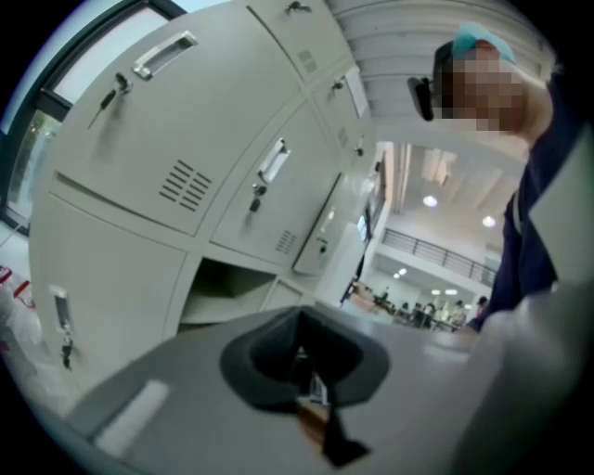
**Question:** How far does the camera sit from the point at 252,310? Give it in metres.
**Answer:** Maybe 0.452 m.

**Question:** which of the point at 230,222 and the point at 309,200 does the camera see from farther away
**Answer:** The point at 309,200 is the more distant one.

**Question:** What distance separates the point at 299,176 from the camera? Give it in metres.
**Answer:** Estimated at 0.349 m.

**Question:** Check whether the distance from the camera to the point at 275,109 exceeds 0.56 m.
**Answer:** No

